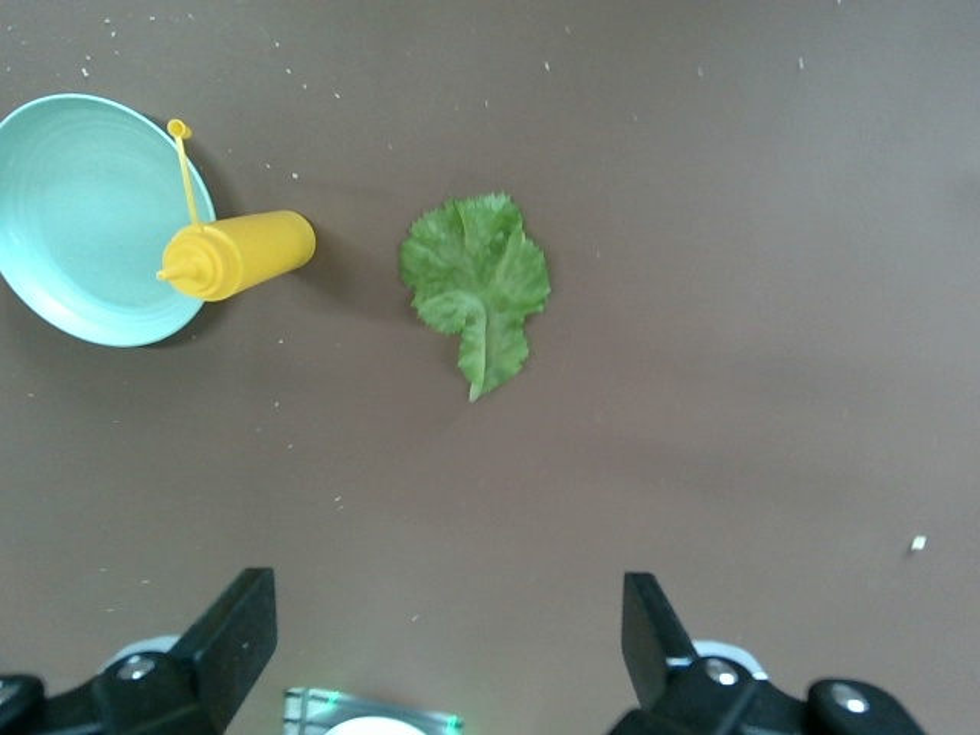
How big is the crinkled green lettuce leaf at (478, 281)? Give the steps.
Actual span ≈ 14.7 cm
Opposite edges: (438, 208), (523, 363)
Span in the image = sqrt((523 - 438)^2 + (363 - 208)^2) = 177 px
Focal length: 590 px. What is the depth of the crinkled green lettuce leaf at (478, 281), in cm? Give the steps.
Depth = focal length * actual span / span in the image = 590 * 14.7 / 177 = 49.0 cm
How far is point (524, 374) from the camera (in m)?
0.517
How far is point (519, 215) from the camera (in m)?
0.474
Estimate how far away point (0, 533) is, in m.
0.603
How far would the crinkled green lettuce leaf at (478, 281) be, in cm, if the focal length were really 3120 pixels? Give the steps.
Depth = focal length * actual span / span in the image = 3120 * 14.7 / 177 = 259.1 cm
